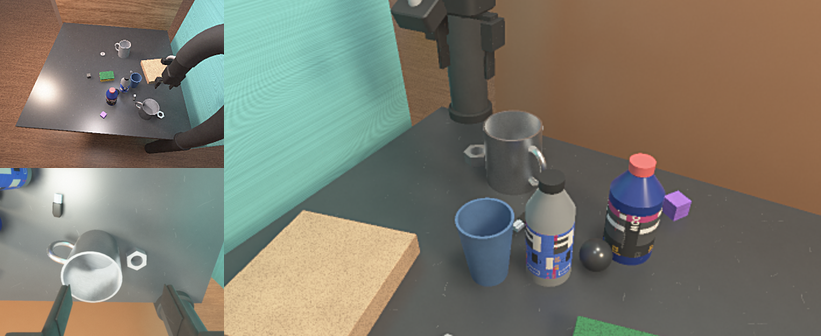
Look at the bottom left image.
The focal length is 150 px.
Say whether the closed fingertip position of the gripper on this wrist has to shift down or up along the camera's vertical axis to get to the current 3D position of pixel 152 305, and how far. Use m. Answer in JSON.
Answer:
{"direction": "down", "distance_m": 0.208}

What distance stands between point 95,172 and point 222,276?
1.542 feet

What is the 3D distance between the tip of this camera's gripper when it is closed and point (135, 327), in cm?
53.9

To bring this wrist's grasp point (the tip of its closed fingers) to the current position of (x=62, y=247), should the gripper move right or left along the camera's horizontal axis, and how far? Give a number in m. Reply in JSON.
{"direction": "left", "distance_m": 0.106}

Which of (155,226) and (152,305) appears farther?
(152,305)

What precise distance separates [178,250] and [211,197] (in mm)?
113

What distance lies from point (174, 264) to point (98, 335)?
38.6 cm

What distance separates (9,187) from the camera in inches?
8.80

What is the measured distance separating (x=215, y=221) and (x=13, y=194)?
37.9 centimetres

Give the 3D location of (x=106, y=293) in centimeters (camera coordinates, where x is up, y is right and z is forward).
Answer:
(-7.0, -1.0, 25.8)

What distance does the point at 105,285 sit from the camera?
27.8 centimetres

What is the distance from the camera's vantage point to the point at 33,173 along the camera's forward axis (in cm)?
26.2

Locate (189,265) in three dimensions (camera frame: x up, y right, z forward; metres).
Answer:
(-0.030, 0.171, 0.342)

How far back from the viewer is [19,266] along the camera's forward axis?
0.34 metres

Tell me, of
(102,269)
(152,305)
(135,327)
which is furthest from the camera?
(152,305)

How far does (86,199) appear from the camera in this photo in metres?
0.28

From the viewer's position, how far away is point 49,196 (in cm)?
27.8

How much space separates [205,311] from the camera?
48.75 inches

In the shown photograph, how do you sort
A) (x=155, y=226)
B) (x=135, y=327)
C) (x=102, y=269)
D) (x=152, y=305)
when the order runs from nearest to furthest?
(x=155, y=226) < (x=102, y=269) < (x=135, y=327) < (x=152, y=305)

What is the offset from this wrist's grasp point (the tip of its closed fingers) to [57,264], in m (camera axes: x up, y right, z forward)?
(0.004, -0.122, 0.225)

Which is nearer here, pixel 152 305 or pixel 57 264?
pixel 57 264

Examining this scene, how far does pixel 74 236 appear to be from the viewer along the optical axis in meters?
0.31

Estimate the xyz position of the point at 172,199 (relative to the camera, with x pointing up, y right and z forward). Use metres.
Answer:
(0.096, 0.111, 0.282)

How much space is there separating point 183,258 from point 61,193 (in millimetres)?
279

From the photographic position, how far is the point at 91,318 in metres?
0.61

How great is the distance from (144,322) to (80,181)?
54.9cm

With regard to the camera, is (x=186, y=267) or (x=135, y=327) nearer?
(x=186, y=267)
